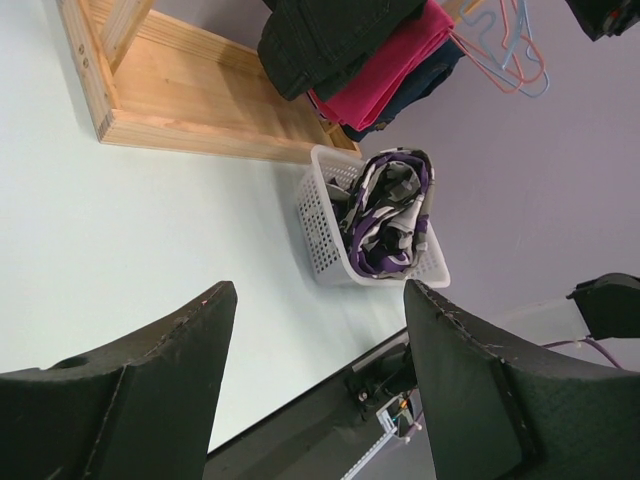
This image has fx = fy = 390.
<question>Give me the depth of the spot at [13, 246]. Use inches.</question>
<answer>about 15.4 in</answer>
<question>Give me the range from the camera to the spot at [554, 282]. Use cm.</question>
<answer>about 78.8 cm</answer>
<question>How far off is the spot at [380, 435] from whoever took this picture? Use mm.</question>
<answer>about 631 mm</answer>
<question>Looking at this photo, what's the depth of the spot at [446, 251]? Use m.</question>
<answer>about 0.916 m</answer>
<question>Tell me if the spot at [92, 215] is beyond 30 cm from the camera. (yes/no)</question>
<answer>yes</answer>
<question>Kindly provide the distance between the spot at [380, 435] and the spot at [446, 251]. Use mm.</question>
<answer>about 453 mm</answer>
